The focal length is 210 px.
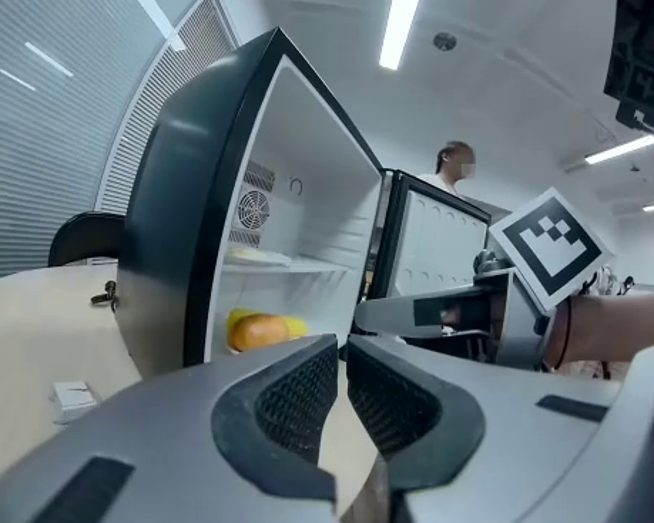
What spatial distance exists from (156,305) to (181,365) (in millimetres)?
80

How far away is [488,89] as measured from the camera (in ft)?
6.047

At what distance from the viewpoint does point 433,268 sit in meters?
0.541

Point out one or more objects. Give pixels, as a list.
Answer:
- person (456, 163)

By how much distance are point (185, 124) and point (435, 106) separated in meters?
3.368

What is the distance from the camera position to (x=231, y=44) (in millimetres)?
1123

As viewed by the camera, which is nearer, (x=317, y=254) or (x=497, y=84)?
(x=317, y=254)

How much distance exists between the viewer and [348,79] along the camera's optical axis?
234.3cm

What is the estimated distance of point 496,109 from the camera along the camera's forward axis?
2069mm

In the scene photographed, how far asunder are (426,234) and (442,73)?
2.970 m

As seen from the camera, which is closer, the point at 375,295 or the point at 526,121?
the point at 375,295

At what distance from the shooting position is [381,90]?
2345mm

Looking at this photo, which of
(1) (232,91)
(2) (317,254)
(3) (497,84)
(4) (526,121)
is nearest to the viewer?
(1) (232,91)

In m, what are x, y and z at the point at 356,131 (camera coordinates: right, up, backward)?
(0.050, 0.222, -0.324)

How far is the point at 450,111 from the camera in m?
2.312

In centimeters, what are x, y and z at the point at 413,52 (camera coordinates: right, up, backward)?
(103.3, 248.7, -172.2)

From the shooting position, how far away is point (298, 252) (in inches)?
22.98

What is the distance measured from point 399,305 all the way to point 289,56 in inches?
10.76
